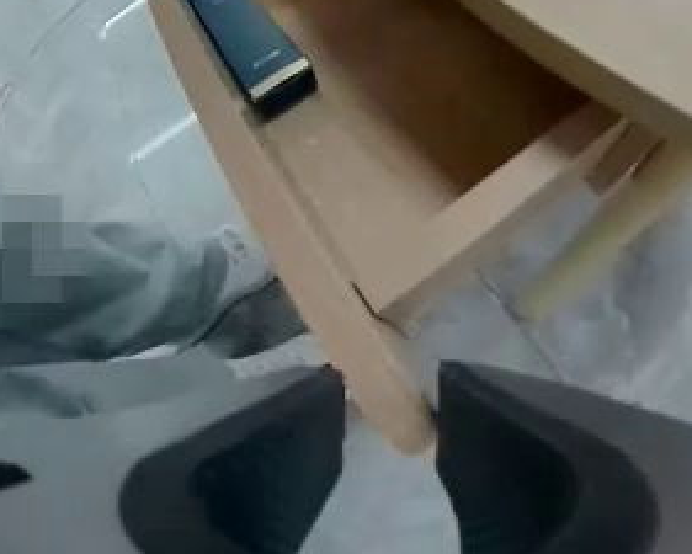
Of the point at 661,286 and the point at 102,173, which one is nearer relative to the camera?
the point at 661,286

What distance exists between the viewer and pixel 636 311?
17.88 inches

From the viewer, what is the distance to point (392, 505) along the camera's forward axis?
19.34 inches

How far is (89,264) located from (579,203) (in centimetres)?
64.9

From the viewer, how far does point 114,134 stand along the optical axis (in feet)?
2.354

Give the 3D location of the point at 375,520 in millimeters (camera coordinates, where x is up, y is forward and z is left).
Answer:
(-338, 493, -33)

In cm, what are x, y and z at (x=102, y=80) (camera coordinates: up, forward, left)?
(45.6, 77.2, 63.0)

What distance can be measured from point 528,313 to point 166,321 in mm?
460

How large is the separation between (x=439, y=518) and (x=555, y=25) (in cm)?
56.2

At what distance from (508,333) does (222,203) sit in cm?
49.4

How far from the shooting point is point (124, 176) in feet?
2.249

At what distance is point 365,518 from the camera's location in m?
0.497

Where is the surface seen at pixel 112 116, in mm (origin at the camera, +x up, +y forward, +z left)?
(334, 732, 543)

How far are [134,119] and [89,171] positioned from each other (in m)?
0.149

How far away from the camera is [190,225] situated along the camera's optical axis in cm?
62.5

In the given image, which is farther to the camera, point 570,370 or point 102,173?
point 102,173

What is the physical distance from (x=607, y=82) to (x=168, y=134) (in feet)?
2.518

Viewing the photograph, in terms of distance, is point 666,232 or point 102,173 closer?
point 666,232

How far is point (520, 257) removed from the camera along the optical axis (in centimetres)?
50.0

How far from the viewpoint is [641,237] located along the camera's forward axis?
0.464m

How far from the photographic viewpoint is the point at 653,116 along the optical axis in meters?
0.084
